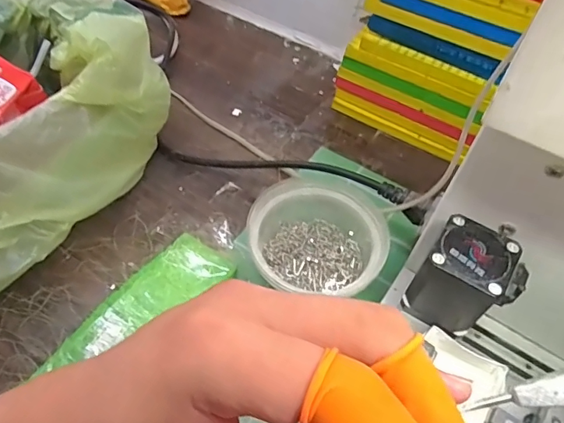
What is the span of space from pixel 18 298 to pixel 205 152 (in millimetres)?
200

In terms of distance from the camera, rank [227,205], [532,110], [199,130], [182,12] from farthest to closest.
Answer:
[182,12] > [199,130] > [227,205] > [532,110]

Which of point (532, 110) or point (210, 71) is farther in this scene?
point (210, 71)

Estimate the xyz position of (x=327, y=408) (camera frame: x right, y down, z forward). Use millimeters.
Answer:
(11, 48, 114)

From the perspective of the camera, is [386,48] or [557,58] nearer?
[557,58]

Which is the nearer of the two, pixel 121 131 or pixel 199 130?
pixel 121 131

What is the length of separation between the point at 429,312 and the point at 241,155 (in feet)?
0.76

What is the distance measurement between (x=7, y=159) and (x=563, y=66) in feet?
1.02

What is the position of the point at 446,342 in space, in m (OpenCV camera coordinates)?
(0.099, 0.079, 0.288)

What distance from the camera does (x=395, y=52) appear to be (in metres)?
0.41

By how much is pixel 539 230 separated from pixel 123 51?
0.31 metres

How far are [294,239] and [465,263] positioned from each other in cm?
13.6

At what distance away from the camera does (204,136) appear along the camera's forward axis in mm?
450

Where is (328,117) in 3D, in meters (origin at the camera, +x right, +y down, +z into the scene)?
(0.047, -0.096, 0.481)

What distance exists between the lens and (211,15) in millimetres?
578

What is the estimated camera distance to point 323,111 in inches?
19.11

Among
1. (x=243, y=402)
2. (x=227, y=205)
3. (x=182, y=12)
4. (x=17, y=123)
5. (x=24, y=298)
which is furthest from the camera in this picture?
(x=182, y=12)

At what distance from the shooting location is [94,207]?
0.36 m

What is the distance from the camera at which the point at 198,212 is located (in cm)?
40.1

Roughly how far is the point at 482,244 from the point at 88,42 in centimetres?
27.8

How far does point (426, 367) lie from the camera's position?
0.443ft

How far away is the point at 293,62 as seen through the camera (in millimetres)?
529

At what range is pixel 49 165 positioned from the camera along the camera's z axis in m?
0.32
